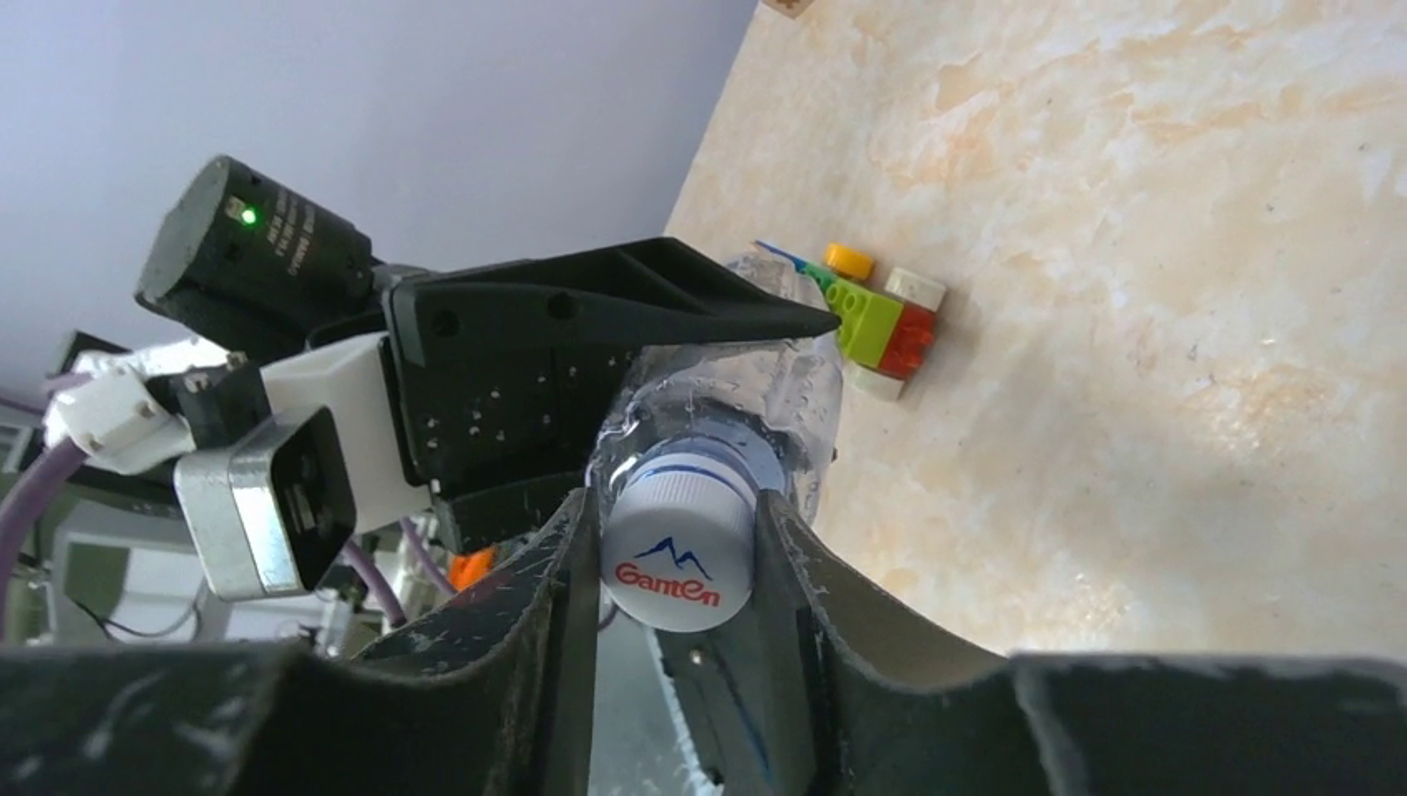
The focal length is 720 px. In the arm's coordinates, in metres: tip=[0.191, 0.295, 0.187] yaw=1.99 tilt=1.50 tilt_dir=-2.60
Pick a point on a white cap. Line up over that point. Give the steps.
White cap: at (676, 538)
Spot straight below the gripper: (1167, 617)
Offset right in the image: about 0.007 m (as if seen from straight overhead; perspective puts the point's pixel left of the landing spot)
Offset up in the image: about -0.011 m (as if seen from straight overhead; perspective puts the point's pixel above the landing spot)
Image right, in the arm's axes = (cos(yaw), sin(yaw)) = (cos(1.99), sin(1.99)) = (-0.407, 0.913)
Image up, in the arm's axes = (-sin(yaw), cos(yaw)) = (-0.913, -0.407)
Move = offset right * image right + offset up * image up = 0.007 * (-0.407, 0.913) + (-0.011) * (-0.913, -0.407) = (0.007, 0.011) m
Goal = tip + move = (0.191, 0.295) + (0.007, 0.011) = (0.198, 0.306) m
Distance to move = sqrt(0.007^2 + 0.011^2) = 0.013 m
Already lined up (within 0.02 m)? 0.013 < 0.02, so yes
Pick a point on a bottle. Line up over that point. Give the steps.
Bottle: at (720, 423)
Spot straight below the gripper: (1167, 617)
Offset right in the image: about 0.001 m
Offset up in the image: about 0.022 m
Image right, in the arm's axes = (cos(yaw), sin(yaw)) = (cos(1.99), sin(1.99)) = (-0.407, 0.913)
Image up, in the arm's axes = (-sin(yaw), cos(yaw)) = (-0.913, -0.407)
Move = offset right * image right + offset up * image up = 0.001 * (-0.407, 0.913) + 0.022 * (-0.913, -0.407) = (-0.020, -0.008) m
Goal = tip + move = (0.191, 0.295) + (-0.020, -0.008) = (0.171, 0.287) m
Distance to move = sqrt((-0.020)^2 + (-0.008)^2) = 0.022 m
Already lined up (within 0.02 m)? 0.022 >= 0.02, so no
